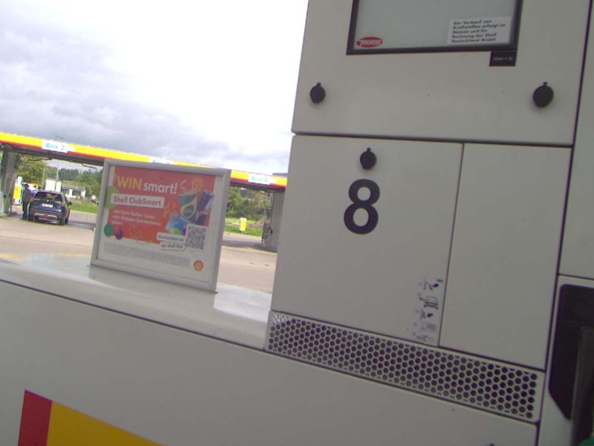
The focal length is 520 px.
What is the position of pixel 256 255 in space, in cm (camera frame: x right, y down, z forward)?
(-190, 144, 2409)

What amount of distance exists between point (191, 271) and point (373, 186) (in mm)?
13611

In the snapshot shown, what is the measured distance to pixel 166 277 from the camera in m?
13.0

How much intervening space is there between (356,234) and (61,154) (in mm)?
15939

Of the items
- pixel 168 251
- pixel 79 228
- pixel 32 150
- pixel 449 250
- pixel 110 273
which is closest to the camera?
pixel 110 273

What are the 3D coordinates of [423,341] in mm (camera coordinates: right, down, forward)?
(2063, 1892, 9090)

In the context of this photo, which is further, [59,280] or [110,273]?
[110,273]

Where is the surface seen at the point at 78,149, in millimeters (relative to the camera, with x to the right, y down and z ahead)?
(-9932, -3204, 22656)

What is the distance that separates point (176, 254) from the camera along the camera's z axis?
18.6 meters

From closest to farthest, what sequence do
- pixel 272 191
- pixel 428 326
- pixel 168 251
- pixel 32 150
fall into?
1. pixel 428 326
2. pixel 168 251
3. pixel 32 150
4. pixel 272 191

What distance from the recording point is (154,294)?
895 cm

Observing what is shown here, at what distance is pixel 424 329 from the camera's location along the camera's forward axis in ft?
34.8

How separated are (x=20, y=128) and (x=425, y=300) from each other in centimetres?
1026

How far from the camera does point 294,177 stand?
101 ft

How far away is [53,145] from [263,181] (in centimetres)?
995

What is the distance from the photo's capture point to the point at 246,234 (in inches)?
1745

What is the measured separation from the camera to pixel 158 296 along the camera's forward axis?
8.95m

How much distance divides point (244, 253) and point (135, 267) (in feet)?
33.4

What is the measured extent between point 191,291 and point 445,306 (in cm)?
841

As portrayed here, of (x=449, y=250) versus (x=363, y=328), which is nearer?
(x=363, y=328)

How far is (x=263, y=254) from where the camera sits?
24785 millimetres

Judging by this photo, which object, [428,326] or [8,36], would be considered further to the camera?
[428,326]

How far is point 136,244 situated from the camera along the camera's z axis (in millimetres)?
20729
